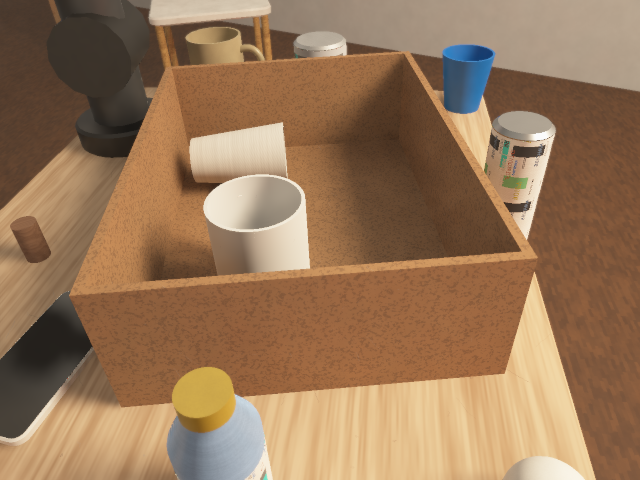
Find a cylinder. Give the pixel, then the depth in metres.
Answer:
(30,239), 0.527 metres

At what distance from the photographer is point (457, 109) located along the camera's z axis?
777 mm

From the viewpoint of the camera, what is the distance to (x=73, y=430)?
0.389m

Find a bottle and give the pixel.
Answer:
[215,431]

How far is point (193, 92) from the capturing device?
0.657m

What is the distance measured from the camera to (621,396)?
3.635ft

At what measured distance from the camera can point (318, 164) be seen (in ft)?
2.211

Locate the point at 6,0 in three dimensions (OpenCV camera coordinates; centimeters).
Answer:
(-241.5, -184.5, 403.8)

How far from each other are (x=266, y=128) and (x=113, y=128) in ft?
0.795

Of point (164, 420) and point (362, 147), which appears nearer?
point (164, 420)

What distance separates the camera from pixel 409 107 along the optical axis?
0.640m

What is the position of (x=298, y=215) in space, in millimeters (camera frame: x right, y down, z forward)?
(-17, -19, 411)

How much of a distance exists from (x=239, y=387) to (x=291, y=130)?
39.6 centimetres

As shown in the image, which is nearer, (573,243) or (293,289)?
(293,289)

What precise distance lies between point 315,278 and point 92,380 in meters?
0.221

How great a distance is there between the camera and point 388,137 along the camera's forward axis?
716mm

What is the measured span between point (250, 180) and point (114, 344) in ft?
0.581

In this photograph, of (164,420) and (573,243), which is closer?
(164,420)

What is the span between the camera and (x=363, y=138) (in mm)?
714
